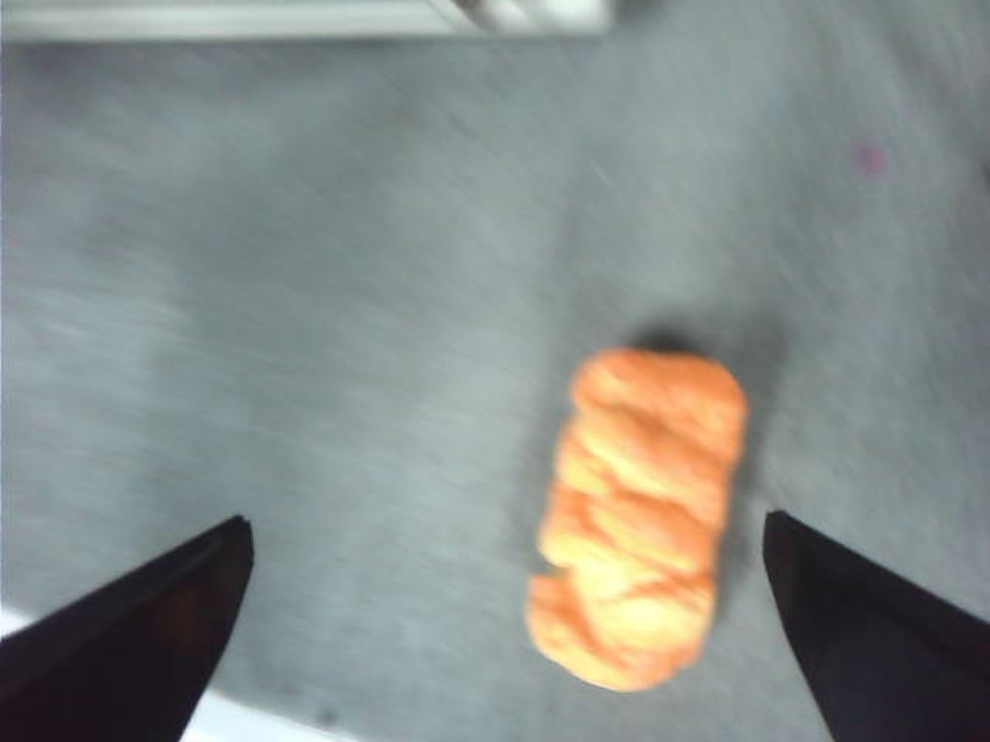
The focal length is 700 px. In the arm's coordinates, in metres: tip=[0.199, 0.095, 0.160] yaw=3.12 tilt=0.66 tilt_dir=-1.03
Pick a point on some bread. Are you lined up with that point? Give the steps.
Bread: at (638, 518)
Where the gripper would land, going straight down: (634, 517)
Error right in the image ~ 0.001 m
Error up in the image ~ 0.000 m
Image right, in the arm's axes = (cos(yaw), sin(yaw)) = (cos(3.12), sin(3.12)) = (-1.000, 0.022)
Image up, in the arm's axes = (-sin(yaw), cos(yaw)) = (-0.022, -1.000)
Move = error right * image right + error up * image up = 0.001 * (-1.000, 0.022) + 0.000 * (-0.022, -1.000) = (-0.001, 0.000) m
Target = tip + move = (0.199, 0.095) + (-0.001, 0.000) = (0.198, 0.095) m
Length of the move = sqrt((-0.001)**2 + 0.000**2) = 0.001 m
Lined up (within 0.02 m)? 0.001 < 0.02, so yes
